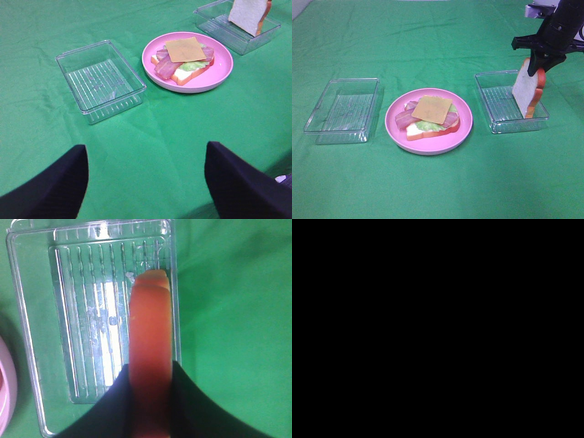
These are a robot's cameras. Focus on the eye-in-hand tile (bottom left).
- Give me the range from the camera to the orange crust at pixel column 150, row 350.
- 10.4 centimeters.
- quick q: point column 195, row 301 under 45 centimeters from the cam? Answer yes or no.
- Yes.
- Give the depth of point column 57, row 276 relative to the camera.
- 24.9 centimeters.
